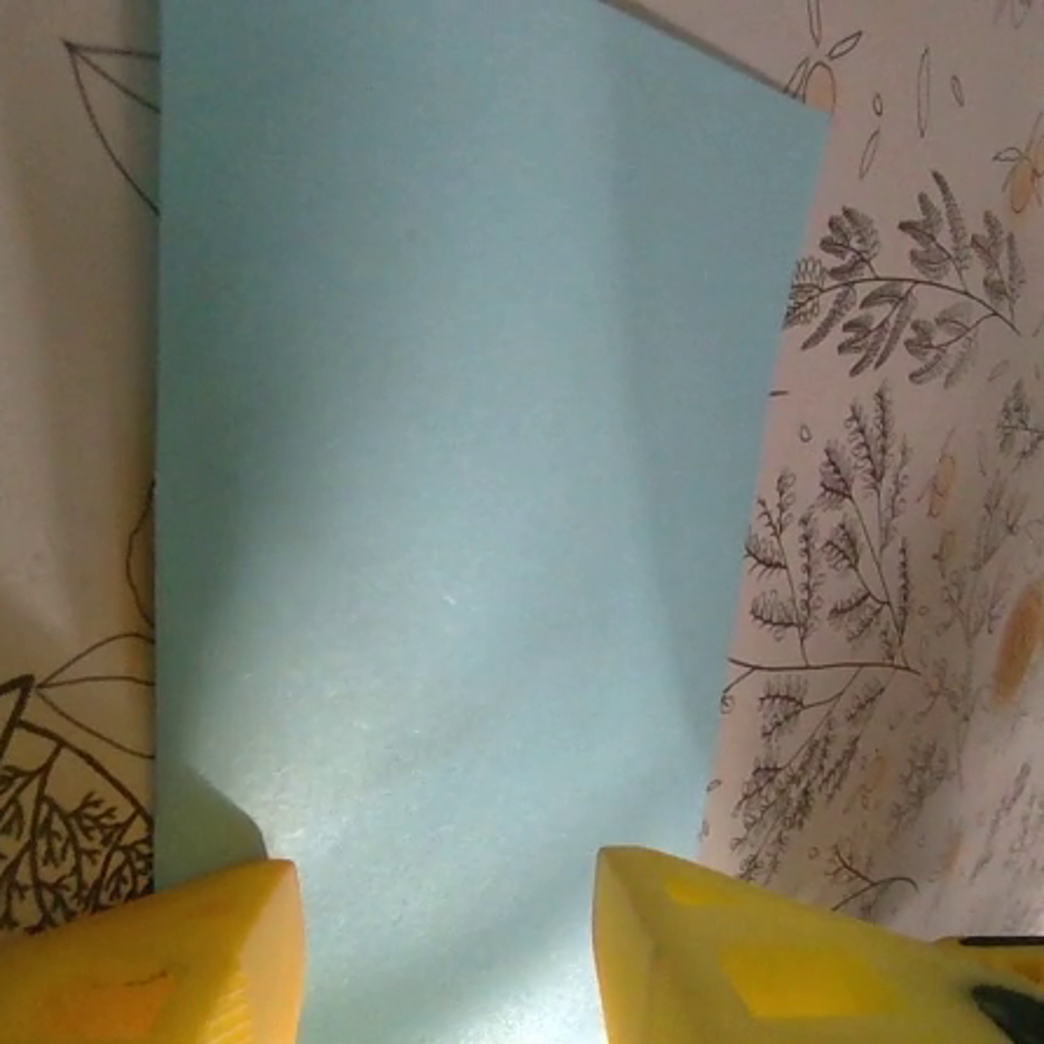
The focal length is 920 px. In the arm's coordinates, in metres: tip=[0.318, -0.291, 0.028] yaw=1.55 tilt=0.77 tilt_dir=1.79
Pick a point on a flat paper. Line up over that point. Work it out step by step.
Flat paper: pixel (469, 469)
Going straight down, the gripper lands at: (375, 850)
Offset right in the picture: about 0.013 m
Offset up in the picture: about 0.041 m
Picture right, in the arm's axes = (cos(yaw), sin(yaw)) = (cos(1.55), sin(1.55)) = (0.021, 1.000)
Picture up, in the arm's axes = (-sin(yaw), cos(yaw)) = (-1.000, 0.021)
Move = offset right * picture right + offset up * picture up = 0.013 * (0.021, 1.000) + 0.041 * (-1.000, 0.021) = (-0.041, 0.014) m
Target = tip + move = (0.318, -0.291) + (-0.041, 0.014) = (0.277, -0.277) m
Length of the move = sqrt((-0.041)^2 + 0.014^2) = 0.043 m
Lined up before moving (within 0.02 m)? 0.043 >= 0.02, so no
